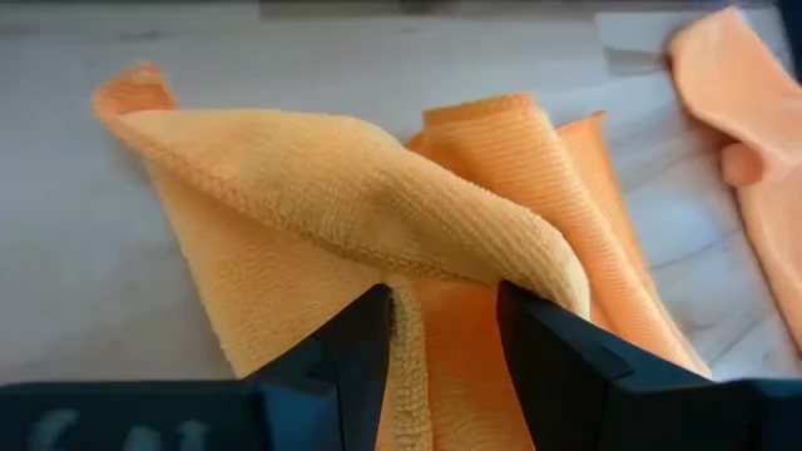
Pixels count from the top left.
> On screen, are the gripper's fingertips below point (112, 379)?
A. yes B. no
B
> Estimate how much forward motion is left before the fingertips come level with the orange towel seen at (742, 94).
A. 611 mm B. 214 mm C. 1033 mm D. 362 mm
B
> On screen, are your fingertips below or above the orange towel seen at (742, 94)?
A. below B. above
A
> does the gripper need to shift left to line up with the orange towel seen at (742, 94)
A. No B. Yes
A
